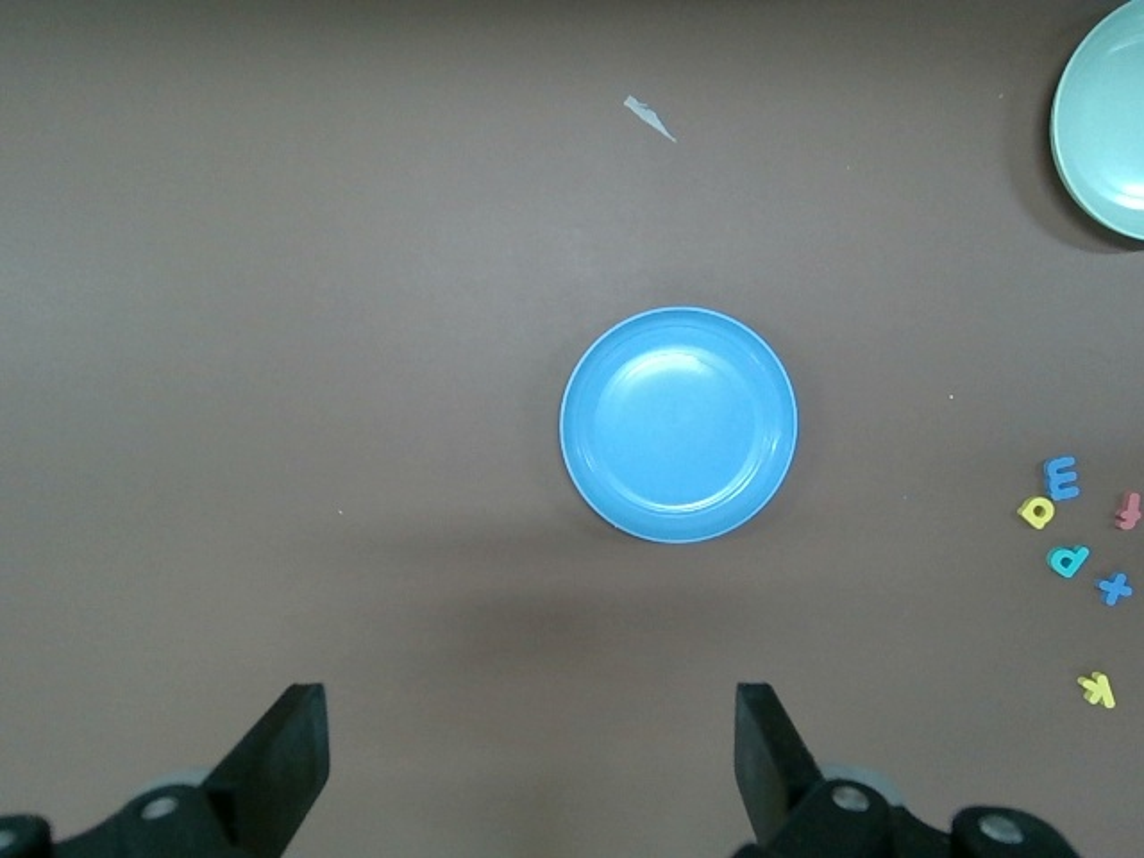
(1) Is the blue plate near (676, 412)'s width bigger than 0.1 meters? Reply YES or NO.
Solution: YES
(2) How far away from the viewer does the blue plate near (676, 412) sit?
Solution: 23.2 inches
